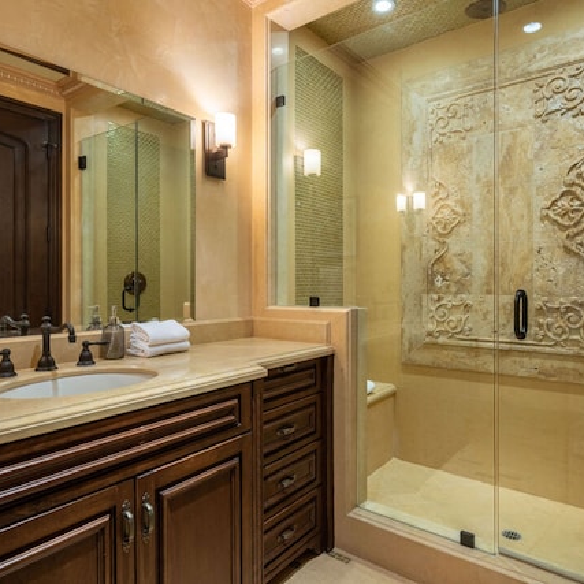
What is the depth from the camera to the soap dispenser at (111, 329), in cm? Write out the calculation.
Edge pixels: (113, 306), (112, 359)
Physical size across the view ≈ 20.2 cm
Size in the image = sqrt((113 - 112)^2 + (359 - 306)^2) = 53 px
Focal length ≈ 430 px
Distance = focal length * physical size / size in the image = 430 * 20.2 / 53 = 163.9 cm
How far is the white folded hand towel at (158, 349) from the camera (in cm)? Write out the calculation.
Edge pixels: (127, 351), (190, 347)
Physical size across the view ≈ 24.6 cm
Size in the image = sqrt((190 - 127)^2 + (351 - 347)^2) = 63 px
Distance = focal length * physical size / size in the image = 430 * 24.6 / 63 = 167.9 cm
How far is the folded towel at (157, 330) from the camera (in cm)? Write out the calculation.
Edge pixels: (131, 336), (189, 330)
Physical size across the view ≈ 22.9 cm
Size in the image = sqrt((189 - 131)^2 + (336 - 330)^2) = 58 px
Distance = focal length * physical size / size in the image = 430 * 22.9 / 58 = 169.8 cm
